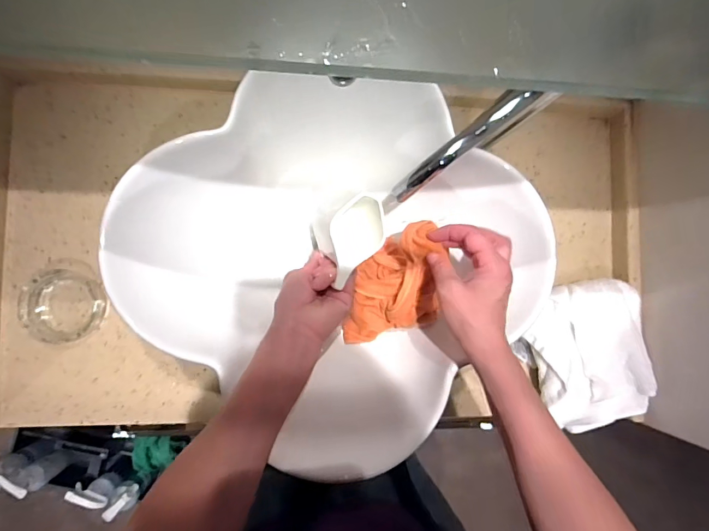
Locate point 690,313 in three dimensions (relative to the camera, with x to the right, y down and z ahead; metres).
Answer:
(0.502, 0.072, 0.615)

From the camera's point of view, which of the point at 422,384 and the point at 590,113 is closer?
the point at 422,384

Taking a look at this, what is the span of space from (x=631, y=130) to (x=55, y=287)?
932mm

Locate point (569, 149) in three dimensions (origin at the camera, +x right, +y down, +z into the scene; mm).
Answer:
(370, -200, 708)

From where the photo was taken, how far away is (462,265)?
0.462 meters

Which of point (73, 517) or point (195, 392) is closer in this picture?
point (195, 392)

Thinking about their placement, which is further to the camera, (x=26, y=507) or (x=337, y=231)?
(x=26, y=507)

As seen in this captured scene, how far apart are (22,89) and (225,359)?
1.734 ft

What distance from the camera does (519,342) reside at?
2.217ft

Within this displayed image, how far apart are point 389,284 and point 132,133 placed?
0.460 meters

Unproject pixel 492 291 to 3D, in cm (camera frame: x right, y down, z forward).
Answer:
(13.5, 2.5, 40.4)

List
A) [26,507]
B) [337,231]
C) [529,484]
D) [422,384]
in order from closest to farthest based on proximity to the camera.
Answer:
[529,484] → [337,231] → [422,384] → [26,507]

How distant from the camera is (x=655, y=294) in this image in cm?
65.3

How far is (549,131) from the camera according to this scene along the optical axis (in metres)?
0.699

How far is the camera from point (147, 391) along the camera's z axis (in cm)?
62.1

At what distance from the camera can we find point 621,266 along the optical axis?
0.697 meters

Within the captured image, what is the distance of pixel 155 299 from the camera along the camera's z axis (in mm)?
471

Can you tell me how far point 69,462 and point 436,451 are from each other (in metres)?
1.085

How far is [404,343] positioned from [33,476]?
1.108 metres

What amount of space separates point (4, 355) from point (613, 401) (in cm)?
91.2

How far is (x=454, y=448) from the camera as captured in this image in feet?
4.224

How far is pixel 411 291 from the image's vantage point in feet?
1.686

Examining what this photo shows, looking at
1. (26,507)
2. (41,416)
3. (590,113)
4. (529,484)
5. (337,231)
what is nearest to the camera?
(529,484)
